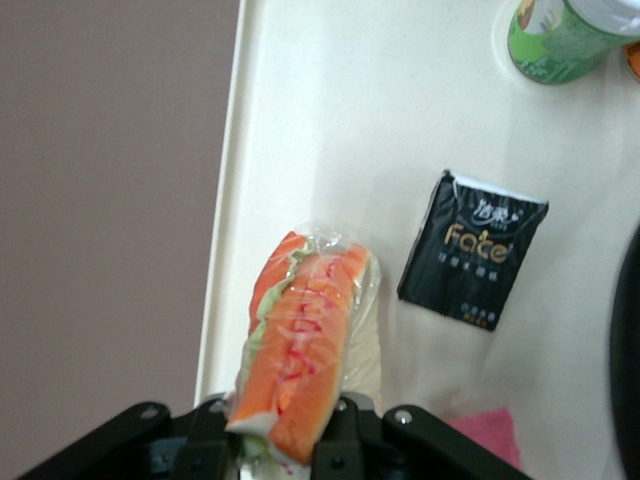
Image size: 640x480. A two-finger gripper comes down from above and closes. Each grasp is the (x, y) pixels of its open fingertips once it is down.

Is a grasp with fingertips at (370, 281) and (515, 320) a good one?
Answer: Yes

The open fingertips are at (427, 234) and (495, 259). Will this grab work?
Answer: No

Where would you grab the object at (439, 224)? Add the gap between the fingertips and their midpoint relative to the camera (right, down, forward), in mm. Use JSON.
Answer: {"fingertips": [[397, 224], [527, 270]], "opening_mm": 74, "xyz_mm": [76, 4, 212]}

